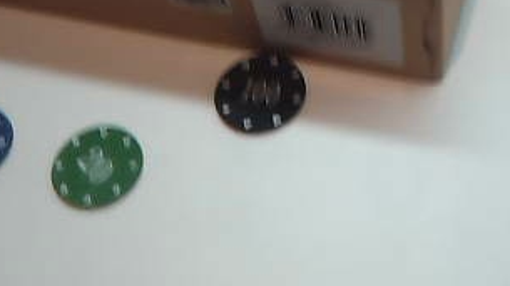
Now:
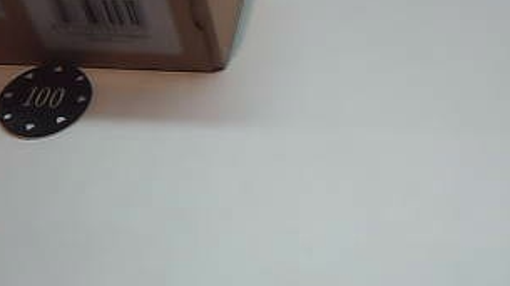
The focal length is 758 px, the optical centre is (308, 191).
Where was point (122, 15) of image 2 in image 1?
[350, 28]
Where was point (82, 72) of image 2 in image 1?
[297, 67]
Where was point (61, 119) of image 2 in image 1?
[276, 118]
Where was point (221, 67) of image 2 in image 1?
[438, 78]
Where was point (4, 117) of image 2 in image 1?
[222, 110]
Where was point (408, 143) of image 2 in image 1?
out of view
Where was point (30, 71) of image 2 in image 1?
[247, 60]
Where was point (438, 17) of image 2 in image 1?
out of view
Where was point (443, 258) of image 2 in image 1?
out of view
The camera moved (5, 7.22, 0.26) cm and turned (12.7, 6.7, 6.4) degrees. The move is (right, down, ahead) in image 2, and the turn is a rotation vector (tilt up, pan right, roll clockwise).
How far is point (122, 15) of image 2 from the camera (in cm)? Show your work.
Match in image 1: (350, 28)
Lens distortion: small
Without the rotation = (350, 28) rotated by (-12.7, -6.7, -6.4) degrees = (252, 200)
Disparity in y = 200 - 15 = 185 px
Pixels from centre = 200 - 191 = 9 px
Depth = (focal length · move down - pixels from centre · move ahead) / disparity = (758 · 7.22 - 9 · 0.26) / 185 = (5472.76 - 2.34) / 185 = 5470.42 / 185 = 29.6 cm
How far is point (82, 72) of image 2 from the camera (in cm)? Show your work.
Match in image 1: (297, 67)
Lens distortion: small
Without the rotation = (297, 67) rotated by (-12.7, -6.7, -6.4) degrees = (204, 243)
Disparity in y = 243 - 72 = 171 px
Pixels from centre = 243 - 191 = 52 px
Depth = (focal length · move down - pixels from centre · move ahead) / disparity = (758 · 7.22 - 52 · 0.26) / 171 = (5472.76 - 13.52) / 171 = 5459.24 / 171 = 31.9 cm
